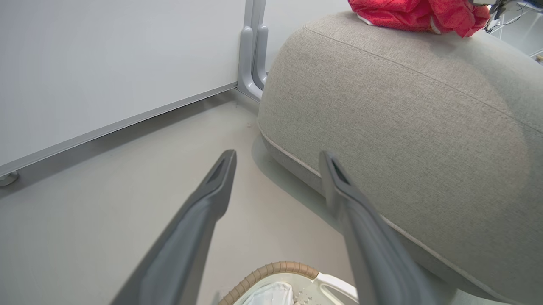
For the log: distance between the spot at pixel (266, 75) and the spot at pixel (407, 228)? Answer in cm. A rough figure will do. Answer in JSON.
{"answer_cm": 58}
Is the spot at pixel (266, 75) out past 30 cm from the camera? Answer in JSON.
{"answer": true}
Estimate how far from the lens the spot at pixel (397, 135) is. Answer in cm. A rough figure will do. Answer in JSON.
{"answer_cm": 27}
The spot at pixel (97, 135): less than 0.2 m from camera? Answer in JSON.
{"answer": false}
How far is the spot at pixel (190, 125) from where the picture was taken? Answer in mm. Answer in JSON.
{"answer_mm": 575}
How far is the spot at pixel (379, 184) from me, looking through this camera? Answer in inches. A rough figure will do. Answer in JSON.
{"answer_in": 12}
